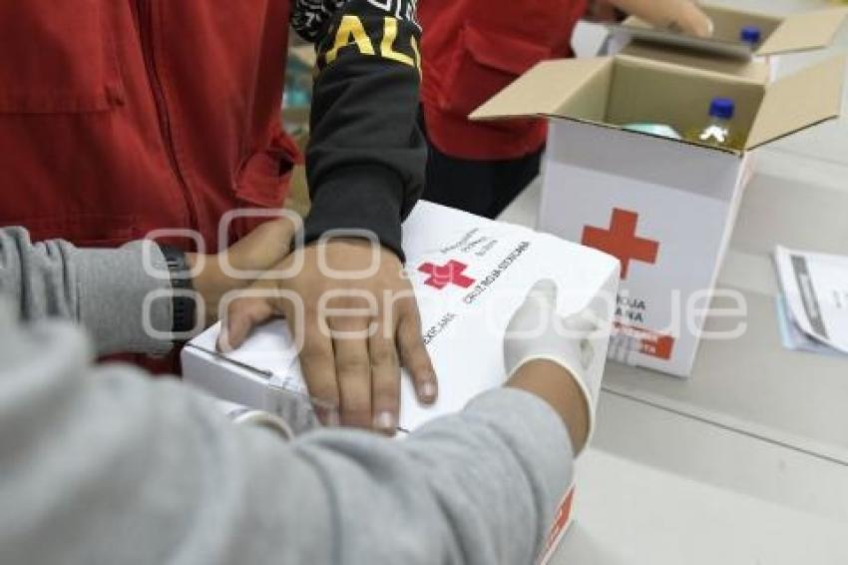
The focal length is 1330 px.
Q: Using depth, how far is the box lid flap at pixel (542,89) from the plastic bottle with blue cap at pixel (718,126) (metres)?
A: about 0.28 meters
